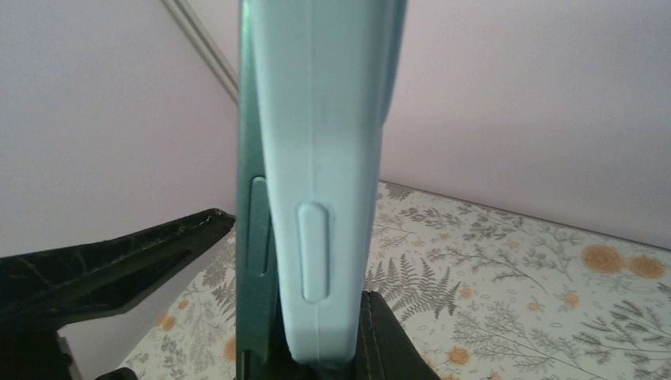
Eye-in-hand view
depth diff the surface at column 547, row 110 - the surface at column 31, row 272: 260 mm
the surface at column 164, row 282 to the surface at column 350, row 158 depth separation: 93 mm
the surface at column 574, row 237 distance from the surface at column 31, row 272: 524 mm
the surface at column 181, row 43 distance from viewpoint: 624 mm
dist the surface at column 350, row 158 to the surface at column 58, row 85: 655 mm
